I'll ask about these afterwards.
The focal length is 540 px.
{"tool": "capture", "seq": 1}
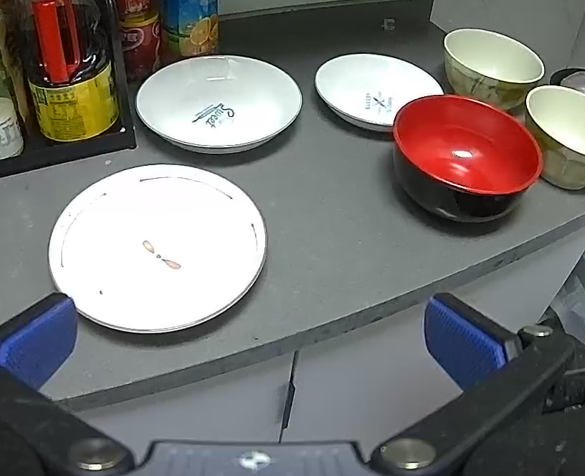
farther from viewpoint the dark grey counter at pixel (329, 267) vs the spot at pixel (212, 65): The spot at pixel (212, 65).
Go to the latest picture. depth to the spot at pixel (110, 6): 47.3 centimeters.
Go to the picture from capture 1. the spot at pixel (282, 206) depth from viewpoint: 54.8 centimeters.
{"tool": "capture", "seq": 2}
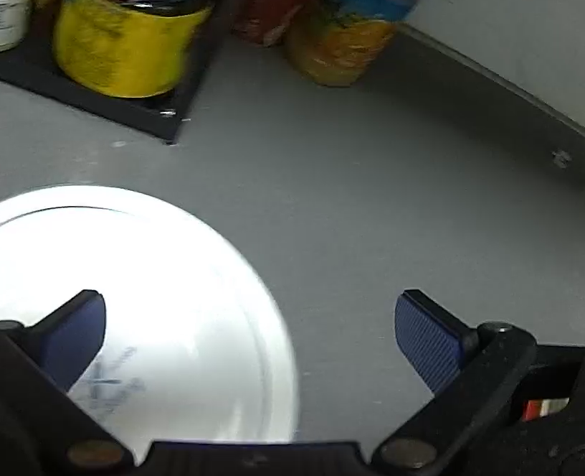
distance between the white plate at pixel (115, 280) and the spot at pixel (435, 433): 25.1 centimeters.
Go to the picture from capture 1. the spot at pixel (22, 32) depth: 48.5 centimeters.
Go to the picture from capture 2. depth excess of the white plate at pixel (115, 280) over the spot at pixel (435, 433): 22.0 centimeters.
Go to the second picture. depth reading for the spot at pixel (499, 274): 46.7 centimeters.
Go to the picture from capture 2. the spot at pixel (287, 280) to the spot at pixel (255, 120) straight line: 13.4 centimeters.
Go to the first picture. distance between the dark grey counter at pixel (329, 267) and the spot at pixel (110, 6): 33.6 centimeters.
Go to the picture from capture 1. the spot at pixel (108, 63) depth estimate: 53.6 centimeters.
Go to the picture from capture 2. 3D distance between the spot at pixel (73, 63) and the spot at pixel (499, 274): 39.6 centimeters.
